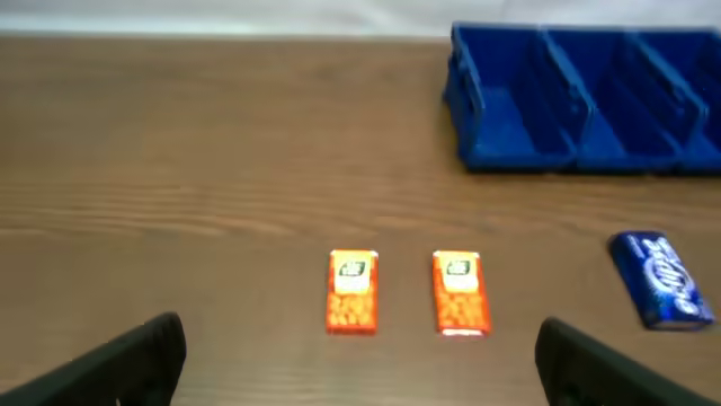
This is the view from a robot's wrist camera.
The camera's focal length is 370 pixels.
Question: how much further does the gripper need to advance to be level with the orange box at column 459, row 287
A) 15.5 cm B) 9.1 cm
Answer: A

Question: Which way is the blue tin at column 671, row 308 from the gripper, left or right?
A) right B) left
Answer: A

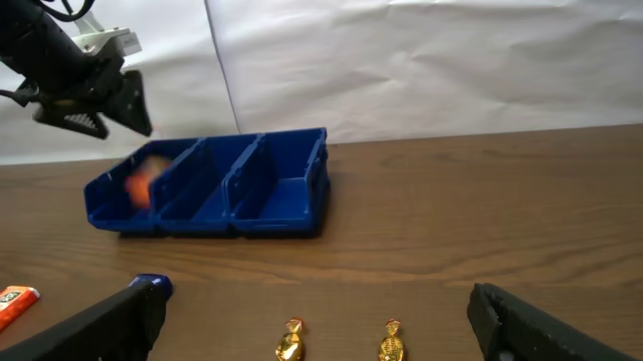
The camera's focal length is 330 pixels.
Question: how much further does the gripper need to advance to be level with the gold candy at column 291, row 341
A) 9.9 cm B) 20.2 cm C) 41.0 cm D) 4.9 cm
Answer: A

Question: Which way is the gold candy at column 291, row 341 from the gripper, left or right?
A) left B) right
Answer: A

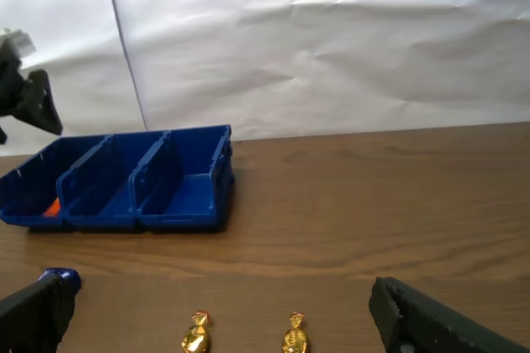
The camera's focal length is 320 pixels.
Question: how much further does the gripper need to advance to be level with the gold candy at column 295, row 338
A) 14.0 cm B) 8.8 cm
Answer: B

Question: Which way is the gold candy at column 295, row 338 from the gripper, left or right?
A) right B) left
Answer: A

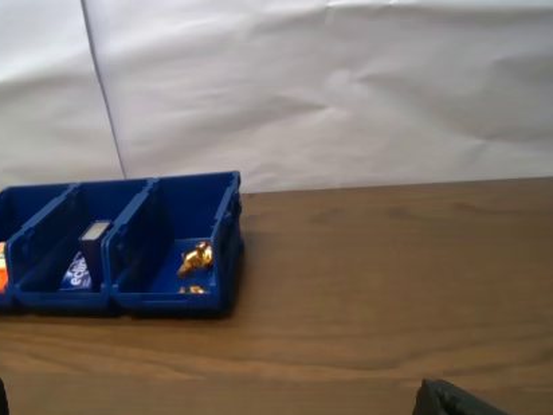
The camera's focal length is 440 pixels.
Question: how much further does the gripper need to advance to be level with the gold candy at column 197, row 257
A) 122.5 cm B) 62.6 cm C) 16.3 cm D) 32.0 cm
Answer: D

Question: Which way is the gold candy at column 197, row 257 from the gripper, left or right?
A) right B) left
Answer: B

